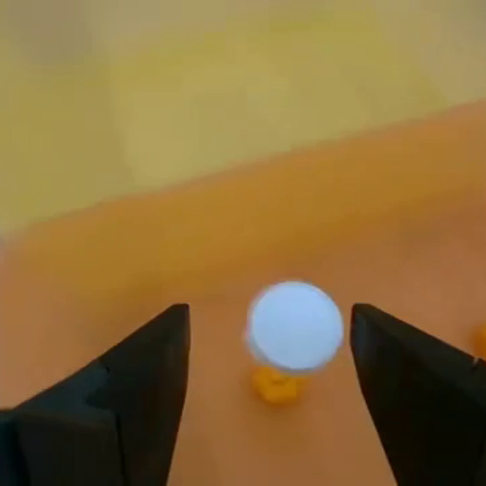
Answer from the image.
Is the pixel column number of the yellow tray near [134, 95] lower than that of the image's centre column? yes
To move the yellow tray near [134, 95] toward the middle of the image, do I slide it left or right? right
